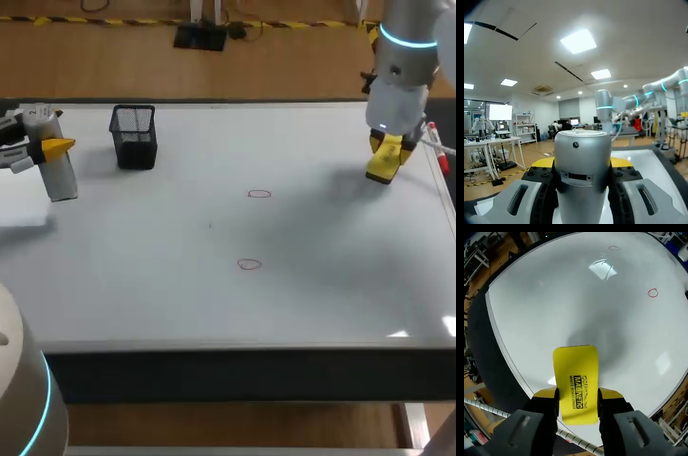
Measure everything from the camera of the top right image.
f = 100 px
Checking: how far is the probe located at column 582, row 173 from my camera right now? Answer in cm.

6.6 cm.

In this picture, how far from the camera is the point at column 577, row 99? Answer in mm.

5551 mm.

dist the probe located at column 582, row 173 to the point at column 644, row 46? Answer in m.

2.761 m.

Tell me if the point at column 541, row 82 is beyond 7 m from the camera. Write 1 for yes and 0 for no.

0

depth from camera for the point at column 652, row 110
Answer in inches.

62.3 in.

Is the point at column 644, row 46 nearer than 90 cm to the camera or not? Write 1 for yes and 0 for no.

0

